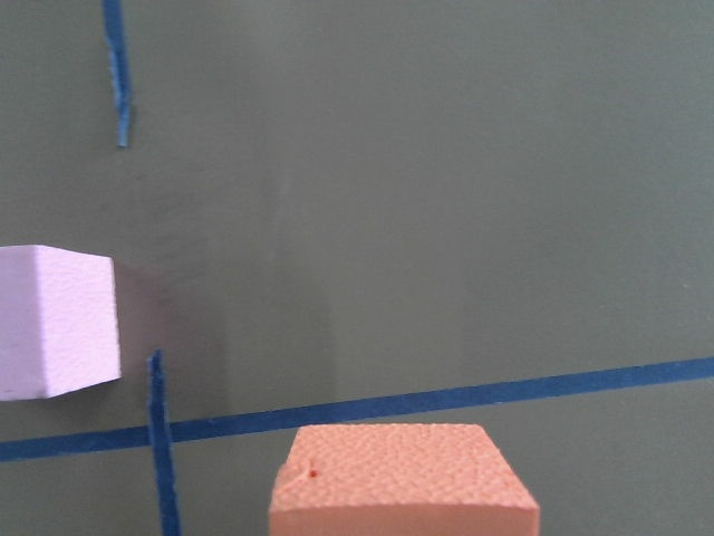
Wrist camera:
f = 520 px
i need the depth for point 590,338 25.7 cm
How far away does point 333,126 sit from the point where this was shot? 26.5 cm
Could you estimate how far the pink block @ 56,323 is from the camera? 20.8 cm
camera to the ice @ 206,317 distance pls No ice in this image
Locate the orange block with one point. 401,479
